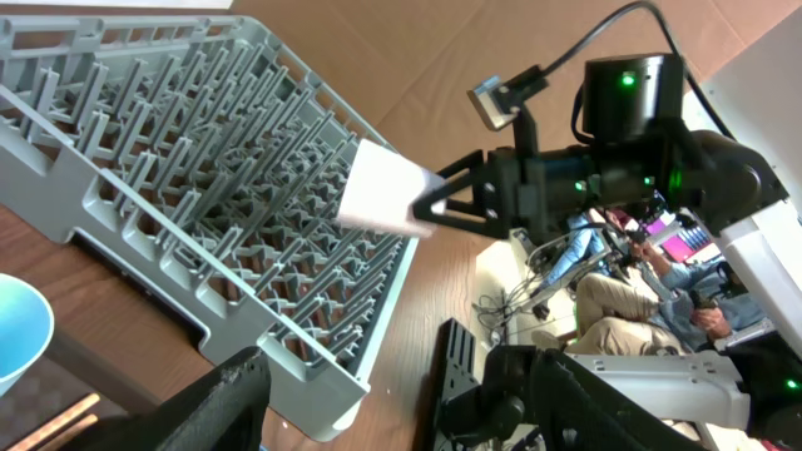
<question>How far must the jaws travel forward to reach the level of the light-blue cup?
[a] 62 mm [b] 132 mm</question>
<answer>b</answer>
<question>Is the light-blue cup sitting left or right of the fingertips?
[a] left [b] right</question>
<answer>a</answer>
